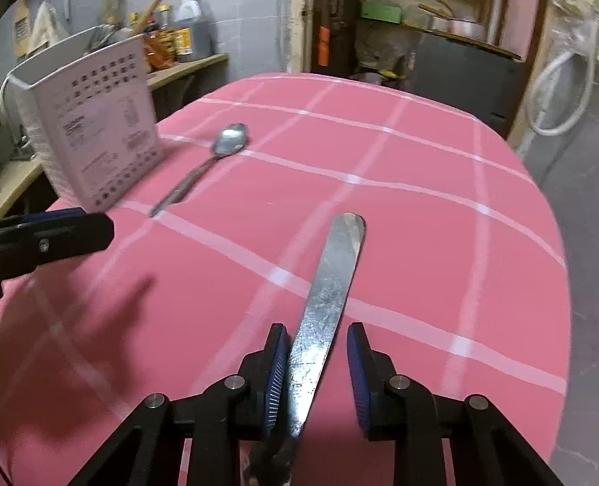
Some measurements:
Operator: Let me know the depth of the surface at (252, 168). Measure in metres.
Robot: around 0.228 metres
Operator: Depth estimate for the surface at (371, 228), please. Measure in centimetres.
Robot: around 17.1 centimetres
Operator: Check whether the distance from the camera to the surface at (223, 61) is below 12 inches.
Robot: no
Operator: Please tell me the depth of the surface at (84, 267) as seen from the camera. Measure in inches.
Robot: around 6.0 inches
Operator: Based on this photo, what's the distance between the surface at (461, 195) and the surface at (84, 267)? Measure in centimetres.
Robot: around 30.2 centimetres
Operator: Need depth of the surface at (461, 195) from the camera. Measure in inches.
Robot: around 7.4 inches
